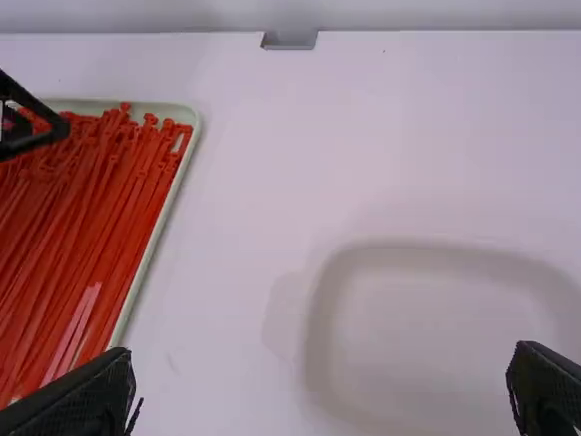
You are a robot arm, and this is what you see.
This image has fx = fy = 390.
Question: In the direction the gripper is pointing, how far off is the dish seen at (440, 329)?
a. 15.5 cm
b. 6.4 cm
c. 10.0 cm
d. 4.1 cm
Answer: a.

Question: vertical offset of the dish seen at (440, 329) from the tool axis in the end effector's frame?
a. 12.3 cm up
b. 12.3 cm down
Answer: b.

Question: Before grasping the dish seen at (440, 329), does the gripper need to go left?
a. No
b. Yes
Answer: a.

